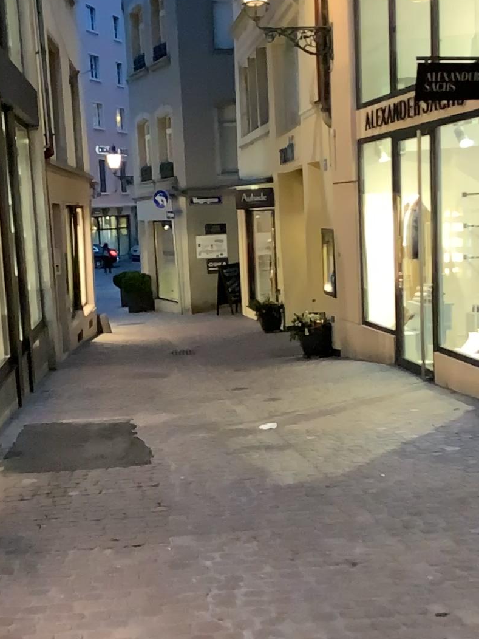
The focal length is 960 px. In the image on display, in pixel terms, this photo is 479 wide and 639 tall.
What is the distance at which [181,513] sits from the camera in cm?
496

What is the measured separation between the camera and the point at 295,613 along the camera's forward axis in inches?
139

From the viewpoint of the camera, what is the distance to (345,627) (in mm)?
3376

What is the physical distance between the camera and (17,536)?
456cm

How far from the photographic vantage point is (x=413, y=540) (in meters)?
4.36
